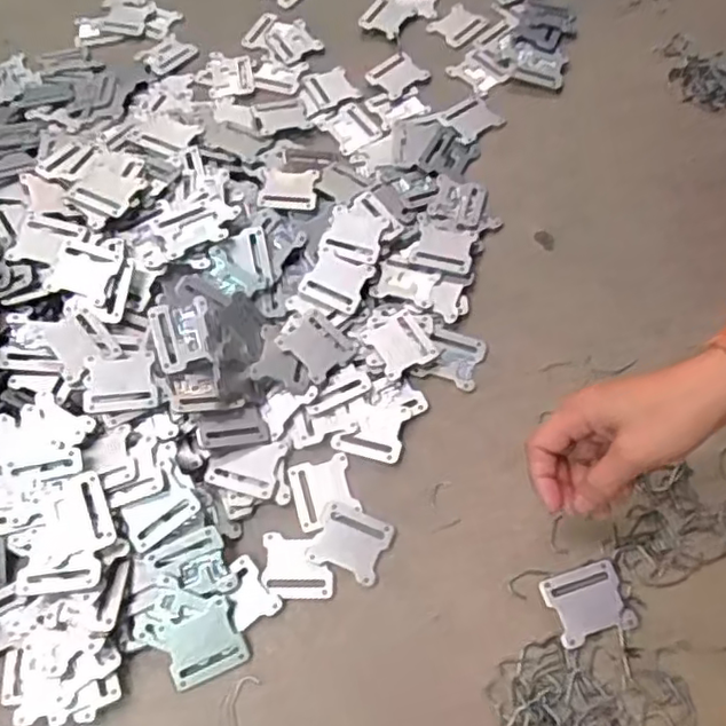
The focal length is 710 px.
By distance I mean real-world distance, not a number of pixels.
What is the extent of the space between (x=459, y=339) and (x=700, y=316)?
0.189 meters

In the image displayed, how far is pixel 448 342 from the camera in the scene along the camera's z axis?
55.1cm

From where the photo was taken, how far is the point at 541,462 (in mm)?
428

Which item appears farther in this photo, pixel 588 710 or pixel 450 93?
pixel 450 93

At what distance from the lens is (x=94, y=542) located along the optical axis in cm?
45.1

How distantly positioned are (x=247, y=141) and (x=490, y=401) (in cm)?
32.5

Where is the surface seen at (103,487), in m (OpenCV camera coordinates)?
(-0.171, 0.082, 0.468)

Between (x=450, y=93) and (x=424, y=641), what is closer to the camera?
(x=424, y=641)

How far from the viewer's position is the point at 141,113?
65.7 centimetres

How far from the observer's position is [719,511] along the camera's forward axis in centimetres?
48.5

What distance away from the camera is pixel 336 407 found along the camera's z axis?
20.77 inches

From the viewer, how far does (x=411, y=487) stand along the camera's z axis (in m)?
0.501

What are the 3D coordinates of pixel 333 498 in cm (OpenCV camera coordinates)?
(-2.1, 9.5, 50.0)

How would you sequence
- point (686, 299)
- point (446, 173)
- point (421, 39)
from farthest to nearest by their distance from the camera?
point (421, 39), point (446, 173), point (686, 299)

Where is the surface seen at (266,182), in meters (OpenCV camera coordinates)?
(-0.083, -0.155, 0.611)

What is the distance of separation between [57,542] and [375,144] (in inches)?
16.91

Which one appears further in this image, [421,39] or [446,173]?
[421,39]

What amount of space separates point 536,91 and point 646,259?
0.683 ft

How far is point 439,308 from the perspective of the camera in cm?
56.4

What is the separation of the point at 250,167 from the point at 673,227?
14.52 inches

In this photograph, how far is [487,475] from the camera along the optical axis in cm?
50.4

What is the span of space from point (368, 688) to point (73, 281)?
0.353m

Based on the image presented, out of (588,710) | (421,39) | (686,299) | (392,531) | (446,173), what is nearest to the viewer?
(588,710)
